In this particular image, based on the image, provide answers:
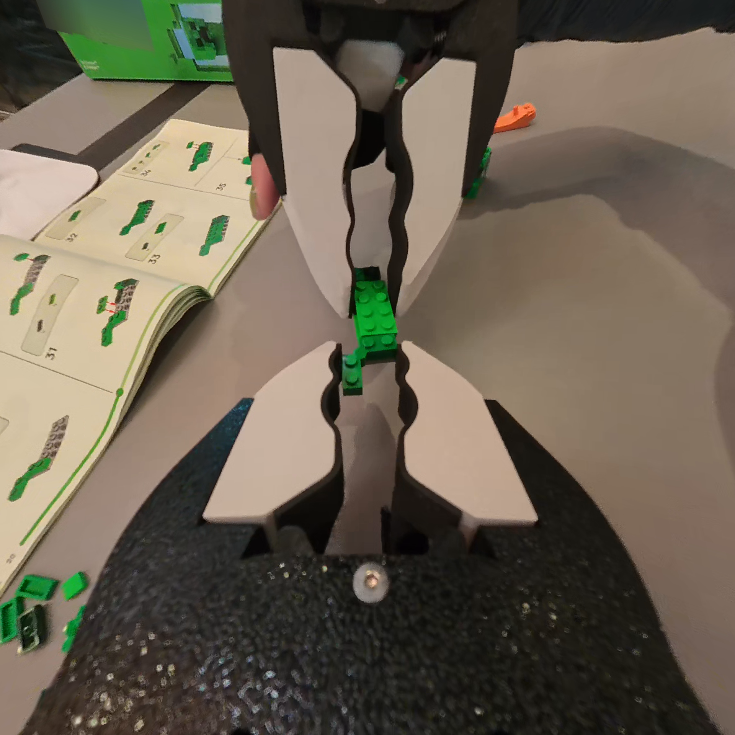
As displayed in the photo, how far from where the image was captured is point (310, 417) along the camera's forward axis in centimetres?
8.7

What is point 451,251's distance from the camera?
23.0 cm

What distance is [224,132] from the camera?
31.8 cm

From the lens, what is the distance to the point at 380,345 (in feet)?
0.426

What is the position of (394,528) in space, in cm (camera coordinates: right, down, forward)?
(1.3, 7.8, 14.9)

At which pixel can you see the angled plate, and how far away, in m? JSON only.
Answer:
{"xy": [352, 374], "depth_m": 0.122}

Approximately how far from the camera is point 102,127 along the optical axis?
0.340 metres

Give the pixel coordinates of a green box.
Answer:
(151, 40)

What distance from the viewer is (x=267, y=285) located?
0.736 ft

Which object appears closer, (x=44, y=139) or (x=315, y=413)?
(x=315, y=413)

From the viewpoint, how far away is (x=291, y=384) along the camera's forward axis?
0.101 meters

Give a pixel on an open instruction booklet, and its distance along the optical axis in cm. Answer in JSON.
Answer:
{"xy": [99, 298], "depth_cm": 19.4}

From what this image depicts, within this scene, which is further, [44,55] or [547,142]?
[44,55]

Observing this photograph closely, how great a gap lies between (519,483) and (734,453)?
0.574 ft

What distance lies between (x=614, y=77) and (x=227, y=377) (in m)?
0.492

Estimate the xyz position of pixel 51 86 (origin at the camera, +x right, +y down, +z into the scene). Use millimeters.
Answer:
(-1963, -1744, 1915)

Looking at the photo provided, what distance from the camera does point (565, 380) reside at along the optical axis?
0.589ft

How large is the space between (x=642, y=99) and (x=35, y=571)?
0.591 metres

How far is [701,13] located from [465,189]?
7.65 inches

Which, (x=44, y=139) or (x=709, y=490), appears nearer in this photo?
(x=709, y=490)
